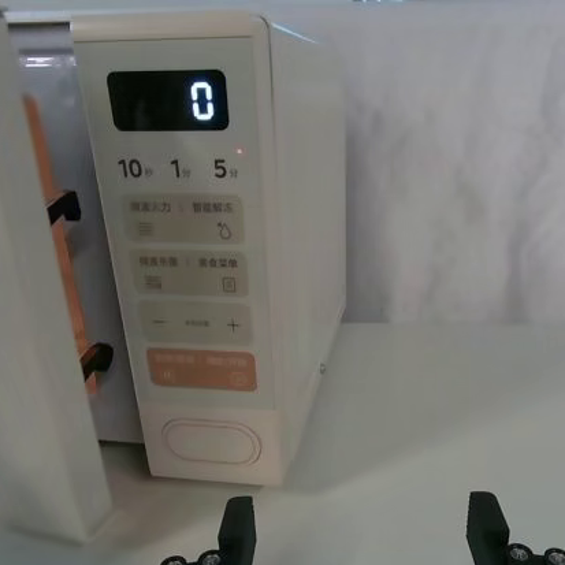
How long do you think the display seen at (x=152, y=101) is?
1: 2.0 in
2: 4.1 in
1: 2.0 in
